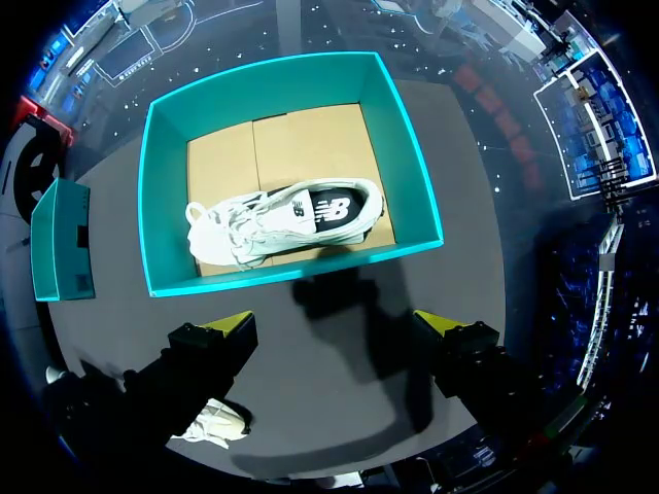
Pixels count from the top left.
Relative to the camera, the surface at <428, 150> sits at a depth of 0.395 m.
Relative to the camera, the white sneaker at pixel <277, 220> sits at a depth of 0.256 m.
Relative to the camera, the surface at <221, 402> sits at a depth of 0.308 m.
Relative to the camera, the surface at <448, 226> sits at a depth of 0.387 m.
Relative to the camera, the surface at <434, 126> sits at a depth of 0.403 m.
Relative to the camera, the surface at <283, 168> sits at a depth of 0.356 m.
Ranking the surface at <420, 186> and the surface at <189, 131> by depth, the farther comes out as the surface at <189, 131>.
